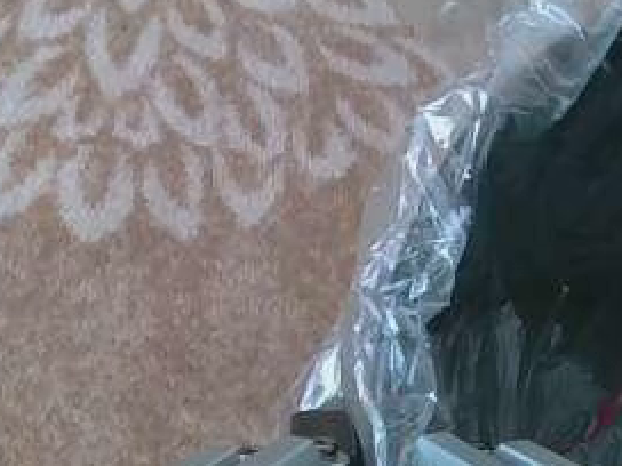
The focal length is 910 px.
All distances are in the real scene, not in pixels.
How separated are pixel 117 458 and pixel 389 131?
9.49 inches

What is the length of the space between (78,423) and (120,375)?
1.18 inches

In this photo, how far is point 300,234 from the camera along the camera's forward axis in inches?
19.37

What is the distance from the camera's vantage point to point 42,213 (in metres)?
0.473

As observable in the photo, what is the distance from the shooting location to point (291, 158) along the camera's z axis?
51.2 cm

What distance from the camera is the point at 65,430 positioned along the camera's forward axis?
427 mm

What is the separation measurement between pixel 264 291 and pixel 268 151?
0.085 metres

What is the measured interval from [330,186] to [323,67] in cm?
8.2

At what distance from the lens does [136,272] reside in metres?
0.467

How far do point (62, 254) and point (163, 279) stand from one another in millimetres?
53

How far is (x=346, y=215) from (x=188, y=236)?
8.8 centimetres

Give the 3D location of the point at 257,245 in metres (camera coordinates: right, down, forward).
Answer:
(-0.029, 0.007, 0.485)

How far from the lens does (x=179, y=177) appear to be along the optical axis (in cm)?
49.5

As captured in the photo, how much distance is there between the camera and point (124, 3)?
54.1 cm

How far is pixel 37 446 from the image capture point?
0.422 meters

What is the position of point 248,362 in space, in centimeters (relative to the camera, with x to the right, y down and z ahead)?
(-3.2, 6.5, 45.6)

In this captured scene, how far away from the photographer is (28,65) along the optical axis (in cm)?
51.1

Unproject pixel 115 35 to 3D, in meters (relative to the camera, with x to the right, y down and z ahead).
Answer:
(-0.116, -0.117, 0.529)
